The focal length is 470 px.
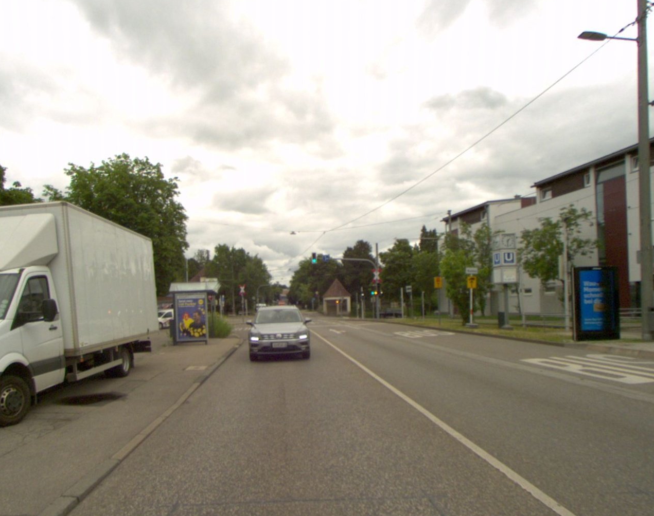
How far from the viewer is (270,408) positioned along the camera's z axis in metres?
7.58

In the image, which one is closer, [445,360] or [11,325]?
[11,325]

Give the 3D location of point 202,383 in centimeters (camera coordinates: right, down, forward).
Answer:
(-285, 282, 1005)

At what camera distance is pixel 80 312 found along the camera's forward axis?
25.0 feet

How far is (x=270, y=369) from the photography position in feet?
40.7

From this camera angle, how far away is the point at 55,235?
742 centimetres

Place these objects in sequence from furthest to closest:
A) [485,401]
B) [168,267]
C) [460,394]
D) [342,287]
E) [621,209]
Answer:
[342,287]
[168,267]
[621,209]
[460,394]
[485,401]

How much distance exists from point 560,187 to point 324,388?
35305mm

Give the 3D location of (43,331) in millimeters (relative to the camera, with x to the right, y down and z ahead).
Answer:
(-4086, 1041, 6229)

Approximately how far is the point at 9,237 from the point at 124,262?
322cm

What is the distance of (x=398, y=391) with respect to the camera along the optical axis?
29.2 ft

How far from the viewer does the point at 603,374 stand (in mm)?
10665

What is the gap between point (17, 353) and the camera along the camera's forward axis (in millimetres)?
5985

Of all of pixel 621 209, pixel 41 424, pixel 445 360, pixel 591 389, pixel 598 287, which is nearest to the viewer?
pixel 41 424

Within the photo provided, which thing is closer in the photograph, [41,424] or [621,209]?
[41,424]

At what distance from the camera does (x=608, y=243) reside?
3442 centimetres

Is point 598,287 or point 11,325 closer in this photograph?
point 11,325

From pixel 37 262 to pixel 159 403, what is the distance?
10.2 ft

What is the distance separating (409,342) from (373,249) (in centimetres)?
5734

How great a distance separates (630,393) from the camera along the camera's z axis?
8710 millimetres

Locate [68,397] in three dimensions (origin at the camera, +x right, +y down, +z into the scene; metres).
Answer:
(-5.13, 2.72, 8.45)

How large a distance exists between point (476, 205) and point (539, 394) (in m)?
42.6

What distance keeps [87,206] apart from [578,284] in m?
42.1
